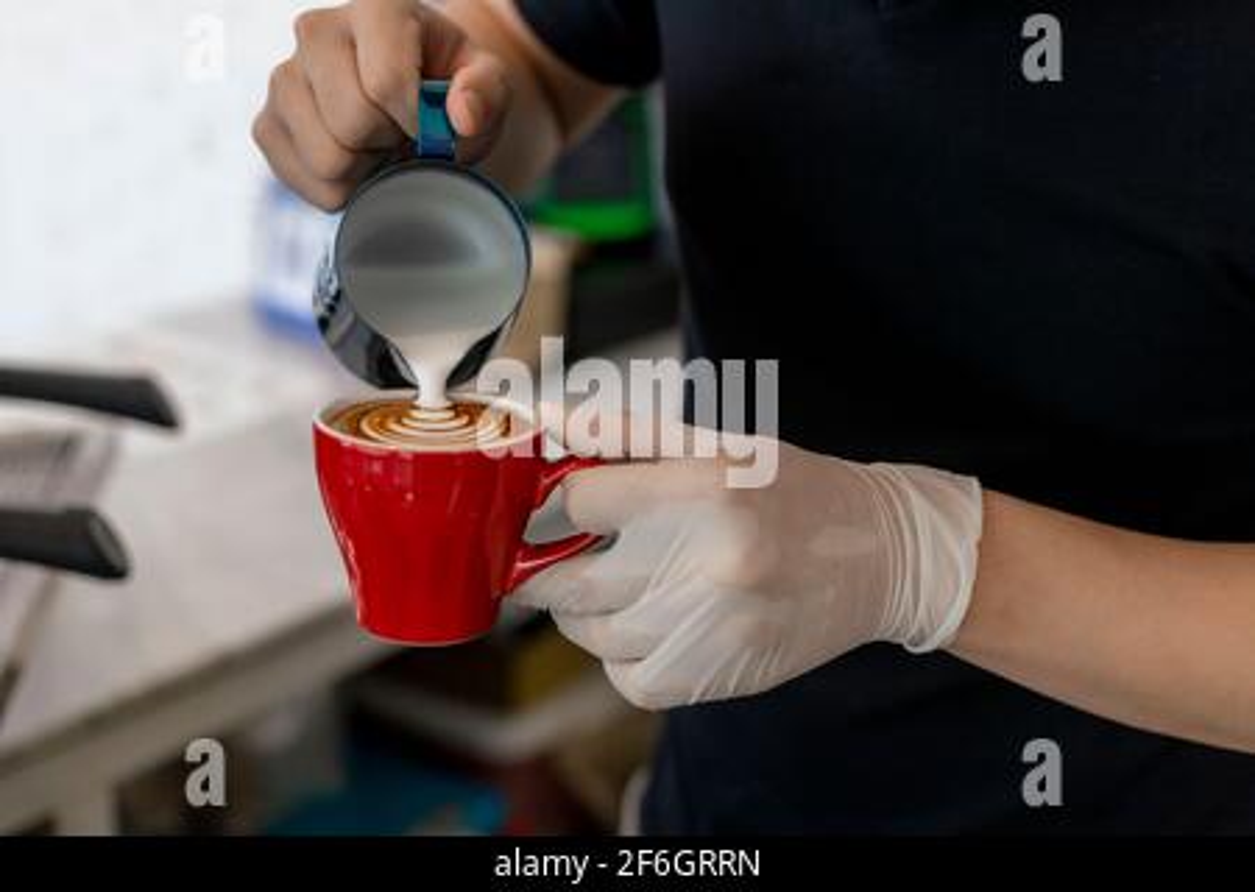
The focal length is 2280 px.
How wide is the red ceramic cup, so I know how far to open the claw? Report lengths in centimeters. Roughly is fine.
10 cm.
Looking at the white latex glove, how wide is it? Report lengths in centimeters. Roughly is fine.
8 cm.
